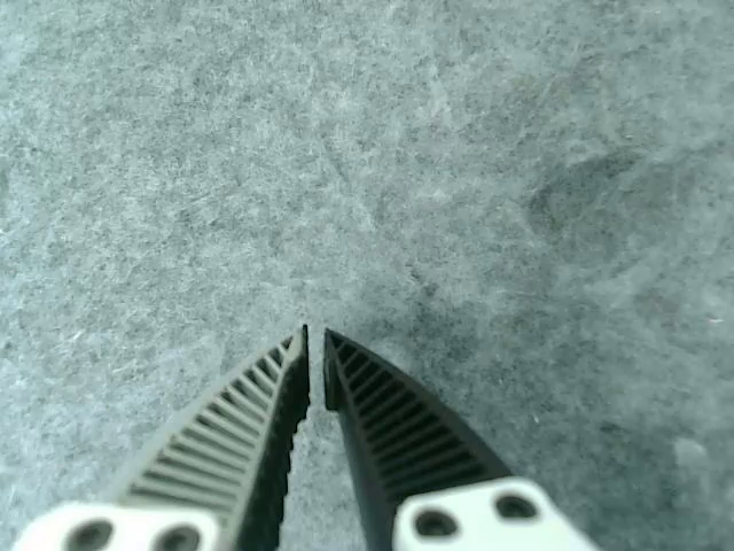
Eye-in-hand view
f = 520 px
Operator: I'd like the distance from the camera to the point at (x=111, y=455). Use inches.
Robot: 5.6
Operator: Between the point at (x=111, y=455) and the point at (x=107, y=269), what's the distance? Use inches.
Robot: 2.1
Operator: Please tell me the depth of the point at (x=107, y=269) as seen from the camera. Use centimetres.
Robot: 15.5
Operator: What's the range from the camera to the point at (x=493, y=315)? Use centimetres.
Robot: 14.1
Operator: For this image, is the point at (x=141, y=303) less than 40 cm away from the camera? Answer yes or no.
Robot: yes
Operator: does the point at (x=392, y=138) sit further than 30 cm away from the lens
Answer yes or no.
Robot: no
